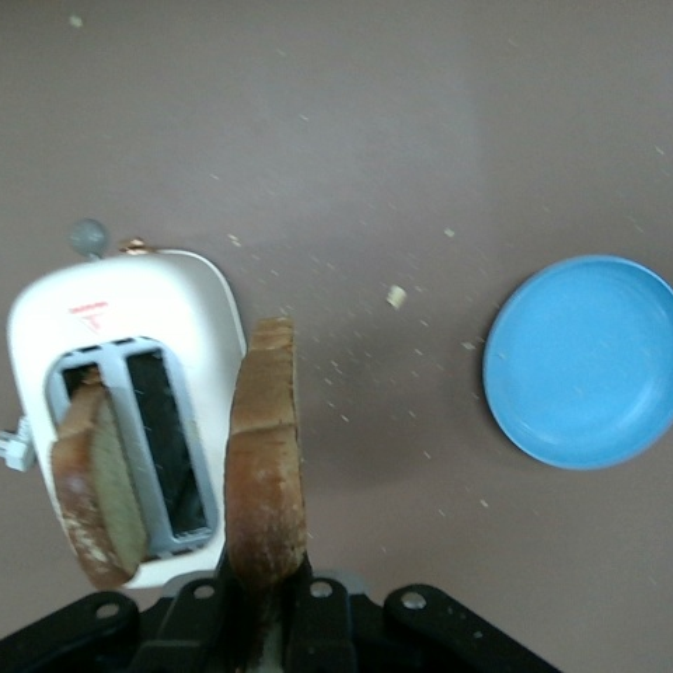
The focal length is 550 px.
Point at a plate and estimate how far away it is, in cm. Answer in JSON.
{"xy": [592, 344], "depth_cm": 51.2}
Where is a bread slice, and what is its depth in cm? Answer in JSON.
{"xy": [103, 522], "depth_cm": 28.4}
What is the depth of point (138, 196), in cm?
47.8
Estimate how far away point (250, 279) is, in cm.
49.4
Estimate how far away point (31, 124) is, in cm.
46.4
